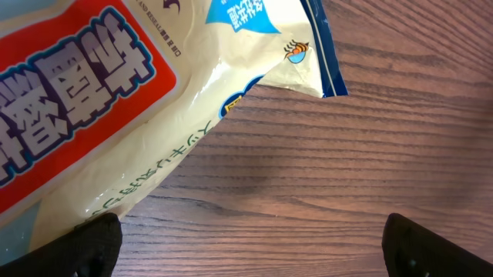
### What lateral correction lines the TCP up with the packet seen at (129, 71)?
34 millimetres left

